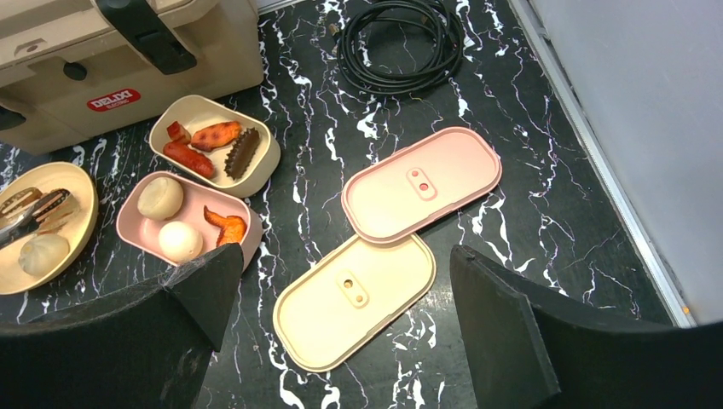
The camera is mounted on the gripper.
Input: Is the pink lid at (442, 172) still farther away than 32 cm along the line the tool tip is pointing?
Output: No
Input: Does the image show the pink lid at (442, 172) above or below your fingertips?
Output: Above
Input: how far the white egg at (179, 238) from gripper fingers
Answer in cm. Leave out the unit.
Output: 35.5
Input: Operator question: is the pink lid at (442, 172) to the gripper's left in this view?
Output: No
